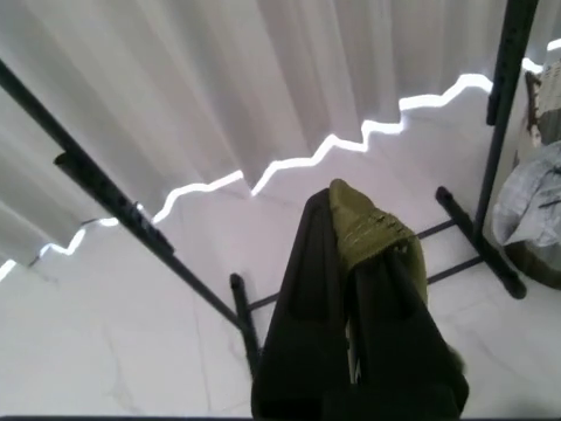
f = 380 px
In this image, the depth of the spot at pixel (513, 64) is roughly 64.4 cm.
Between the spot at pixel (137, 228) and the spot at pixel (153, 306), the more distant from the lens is the spot at pixel (153, 306).
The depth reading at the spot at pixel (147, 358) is 116.3 cm.
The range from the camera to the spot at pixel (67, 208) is 142.1 cm.
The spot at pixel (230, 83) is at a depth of 123.7 cm.
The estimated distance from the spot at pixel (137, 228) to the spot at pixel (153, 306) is 66.6 cm.
